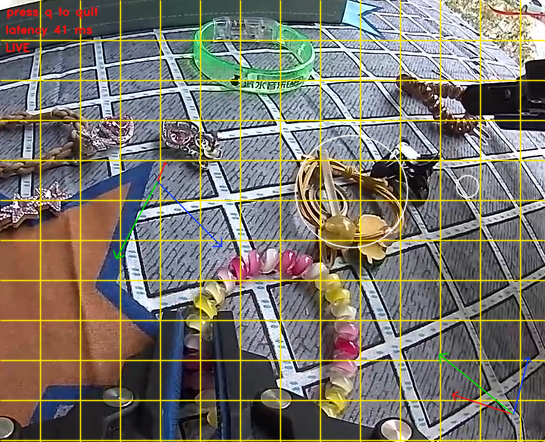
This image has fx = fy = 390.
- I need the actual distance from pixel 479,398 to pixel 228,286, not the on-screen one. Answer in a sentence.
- The actual distance between pixel 479,398 and pixel 228,286 is close to 11.5 centimetres.
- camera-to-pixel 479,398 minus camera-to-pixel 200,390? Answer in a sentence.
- Subtracting the depth of pixel 200,390 from that of pixel 479,398 gives 2.1 centimetres.
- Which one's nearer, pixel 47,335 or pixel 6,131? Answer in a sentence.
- Comparing pixel 47,335 with pixel 6,131, the nearer to the camera is pixel 47,335.
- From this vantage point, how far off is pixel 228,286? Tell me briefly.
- By my estimate, pixel 228,286 is 13.4 centimetres from the camera.
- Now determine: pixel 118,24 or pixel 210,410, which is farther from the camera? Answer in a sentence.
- Of pixel 118,24 and pixel 210,410, the one sitting further away is pixel 118,24.
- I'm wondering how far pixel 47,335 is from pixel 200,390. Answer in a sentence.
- A string stretched from pixel 200,390 to pixel 47,335 would measure 5.7 centimetres.
